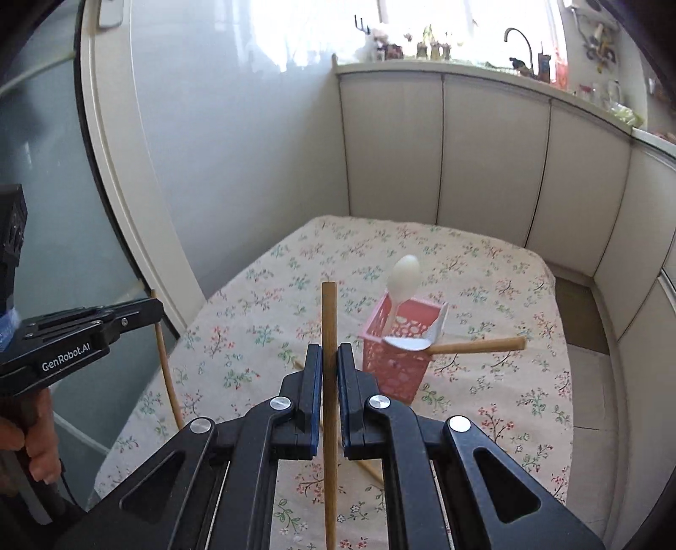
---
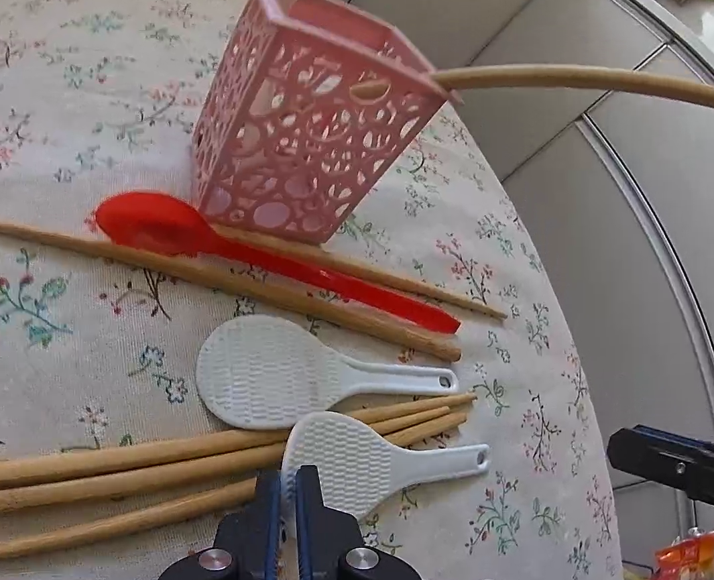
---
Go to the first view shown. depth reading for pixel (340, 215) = 111.0 centimeters
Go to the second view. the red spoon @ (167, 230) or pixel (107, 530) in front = pixel (107, 530)
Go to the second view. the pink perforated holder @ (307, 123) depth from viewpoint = 14.4 centimeters
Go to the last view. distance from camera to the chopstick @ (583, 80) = 11.9 centimeters
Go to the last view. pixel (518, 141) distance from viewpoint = 94.3 centimeters
